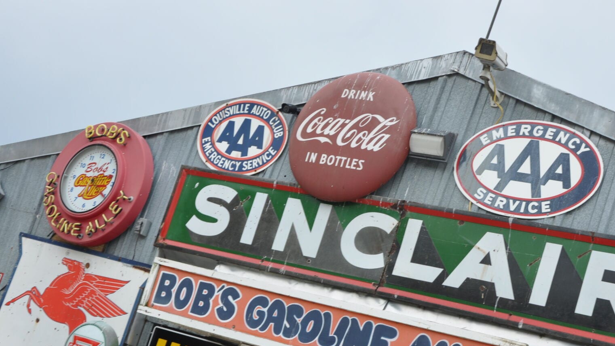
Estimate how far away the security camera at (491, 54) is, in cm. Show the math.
Edge pixels: (475, 50), (507, 63)
Real size: about 29.9 cm
Apparent size = sqrt((507 - 475)^2 + (63 - 50)^2) = 35 px
Focal length: about 720 px
Distance from the camera = focal length * real size / apparent size = 720 * 29.9 / 35 = 615.1 cm
